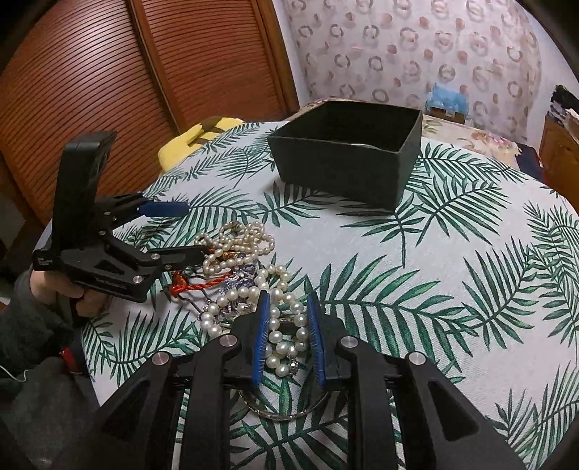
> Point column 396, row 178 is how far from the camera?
Roughly 14.7 centimetres from the viewpoint.
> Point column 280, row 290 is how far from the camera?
Roughly 14.3 centimetres from the viewpoint.
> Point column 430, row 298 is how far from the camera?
Roughly 12.0 centimetres from the viewpoint.
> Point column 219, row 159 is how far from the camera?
Roughly 33.4 centimetres from the viewpoint.
